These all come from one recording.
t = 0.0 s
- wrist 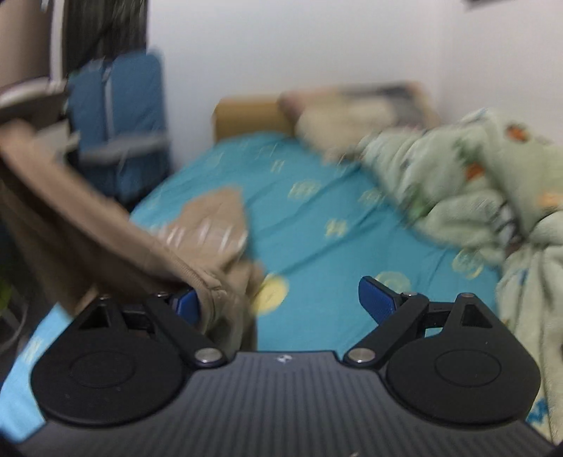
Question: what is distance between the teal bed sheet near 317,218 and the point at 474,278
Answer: 13.1in

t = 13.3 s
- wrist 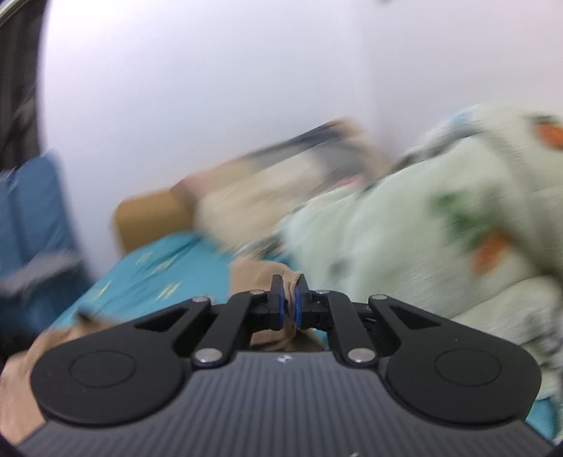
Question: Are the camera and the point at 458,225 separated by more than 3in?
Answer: yes

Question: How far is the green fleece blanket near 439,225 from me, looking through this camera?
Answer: 7.4in

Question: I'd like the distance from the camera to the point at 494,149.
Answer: 6.5in

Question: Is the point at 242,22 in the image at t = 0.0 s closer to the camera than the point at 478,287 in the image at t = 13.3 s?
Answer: no

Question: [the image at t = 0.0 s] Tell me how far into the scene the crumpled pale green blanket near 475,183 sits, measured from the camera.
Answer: 15.5in

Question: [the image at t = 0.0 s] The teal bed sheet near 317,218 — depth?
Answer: 21.0in

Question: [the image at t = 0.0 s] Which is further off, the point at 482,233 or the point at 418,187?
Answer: the point at 418,187

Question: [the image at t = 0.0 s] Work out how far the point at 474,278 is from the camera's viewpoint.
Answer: 14.3in

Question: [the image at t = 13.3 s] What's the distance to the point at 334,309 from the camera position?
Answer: 3.2in

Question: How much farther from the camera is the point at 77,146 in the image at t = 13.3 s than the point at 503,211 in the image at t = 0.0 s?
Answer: 20.3in

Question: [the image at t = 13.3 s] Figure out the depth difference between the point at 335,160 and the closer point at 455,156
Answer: 23.4in

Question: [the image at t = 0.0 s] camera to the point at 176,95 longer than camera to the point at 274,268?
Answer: yes

